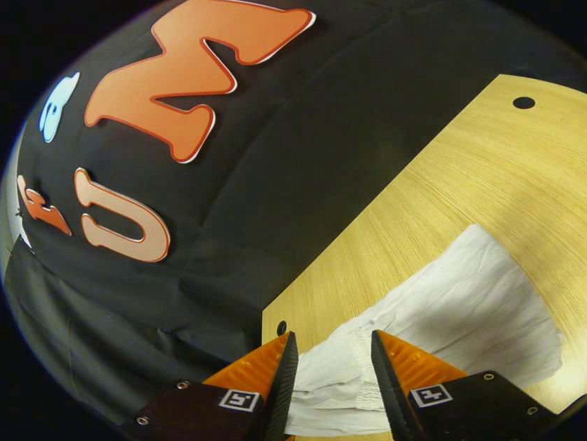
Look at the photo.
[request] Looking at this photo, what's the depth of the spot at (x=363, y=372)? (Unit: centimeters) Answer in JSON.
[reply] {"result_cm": 24.0}
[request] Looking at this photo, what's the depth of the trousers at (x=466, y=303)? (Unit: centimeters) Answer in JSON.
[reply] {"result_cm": 17.2}
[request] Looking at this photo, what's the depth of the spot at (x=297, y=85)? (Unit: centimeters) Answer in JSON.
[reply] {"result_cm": 29.6}
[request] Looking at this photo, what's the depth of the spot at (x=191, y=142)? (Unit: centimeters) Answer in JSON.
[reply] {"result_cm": 34.1}
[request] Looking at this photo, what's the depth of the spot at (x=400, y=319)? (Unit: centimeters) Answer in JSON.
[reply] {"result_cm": 24.7}
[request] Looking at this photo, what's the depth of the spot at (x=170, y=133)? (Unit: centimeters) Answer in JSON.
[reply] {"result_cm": 31.9}
